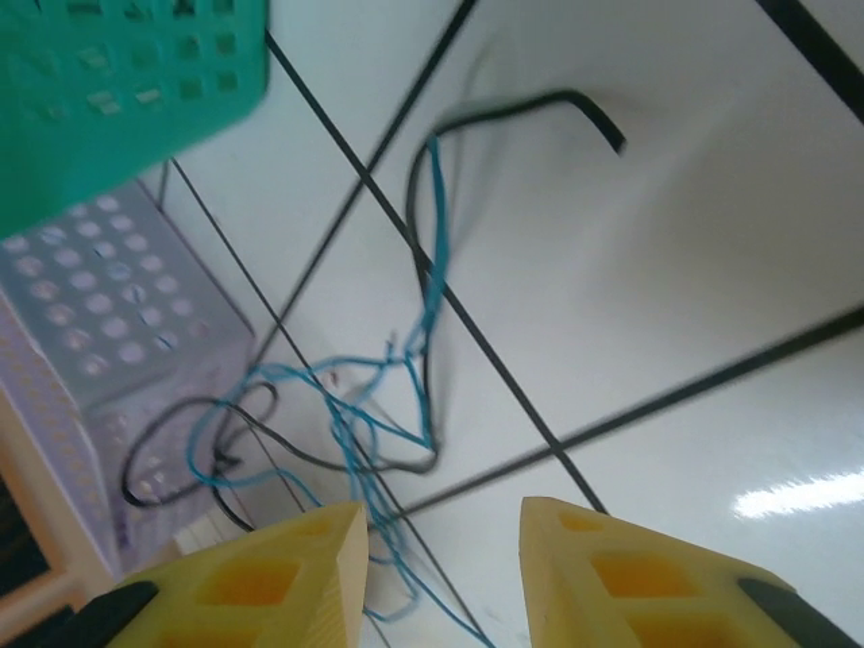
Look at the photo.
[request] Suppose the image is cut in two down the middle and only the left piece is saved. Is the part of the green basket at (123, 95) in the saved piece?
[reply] Yes
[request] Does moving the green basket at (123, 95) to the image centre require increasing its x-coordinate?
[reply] Yes
